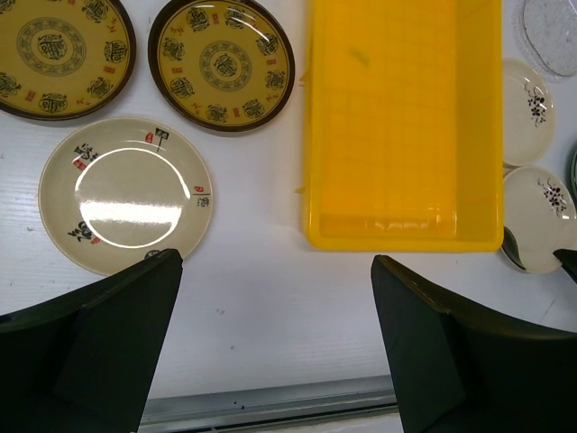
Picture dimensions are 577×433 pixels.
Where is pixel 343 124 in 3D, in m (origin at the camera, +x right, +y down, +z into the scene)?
(0.064, -0.113, 0.417)

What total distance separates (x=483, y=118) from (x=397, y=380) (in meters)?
0.42

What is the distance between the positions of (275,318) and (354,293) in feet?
0.32

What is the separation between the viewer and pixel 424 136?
1.486ft

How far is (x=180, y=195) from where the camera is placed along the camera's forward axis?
1.175 feet

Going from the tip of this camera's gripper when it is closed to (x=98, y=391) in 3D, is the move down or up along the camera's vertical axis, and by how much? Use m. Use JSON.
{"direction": "down", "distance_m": 0.026}

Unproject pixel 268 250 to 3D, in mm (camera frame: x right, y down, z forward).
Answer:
(-22, 33, 385)

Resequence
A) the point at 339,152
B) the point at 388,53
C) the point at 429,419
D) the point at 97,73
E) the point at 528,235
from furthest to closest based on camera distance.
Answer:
the point at 528,235 → the point at 388,53 → the point at 339,152 → the point at 97,73 → the point at 429,419

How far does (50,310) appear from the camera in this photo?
8.2cm

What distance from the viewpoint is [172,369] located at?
35.0 centimetres

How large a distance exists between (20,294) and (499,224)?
500 millimetres

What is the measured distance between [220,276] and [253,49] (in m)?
0.25

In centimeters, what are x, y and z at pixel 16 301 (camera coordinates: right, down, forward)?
(-24.2, 7.3, 31.1)

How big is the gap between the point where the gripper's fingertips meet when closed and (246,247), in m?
0.23

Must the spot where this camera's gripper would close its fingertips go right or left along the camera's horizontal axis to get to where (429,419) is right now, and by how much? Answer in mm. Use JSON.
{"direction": "right", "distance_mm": 42}

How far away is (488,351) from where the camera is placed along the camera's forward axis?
0.205 ft

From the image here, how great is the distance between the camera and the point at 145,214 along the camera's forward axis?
1.139 ft

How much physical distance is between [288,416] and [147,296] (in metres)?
0.33

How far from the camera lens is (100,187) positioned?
33.6 centimetres

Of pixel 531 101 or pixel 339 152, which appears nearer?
pixel 339 152

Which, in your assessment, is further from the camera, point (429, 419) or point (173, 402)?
point (173, 402)

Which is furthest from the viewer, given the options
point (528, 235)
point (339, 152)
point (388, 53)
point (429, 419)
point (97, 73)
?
point (528, 235)

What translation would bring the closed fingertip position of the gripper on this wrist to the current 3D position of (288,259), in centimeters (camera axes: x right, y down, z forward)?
(0.7, 2.7, 24.2)

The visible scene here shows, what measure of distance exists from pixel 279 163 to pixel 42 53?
246mm

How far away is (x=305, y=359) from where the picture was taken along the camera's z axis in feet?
1.29

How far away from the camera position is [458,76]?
46.7cm

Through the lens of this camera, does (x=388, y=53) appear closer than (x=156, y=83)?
No
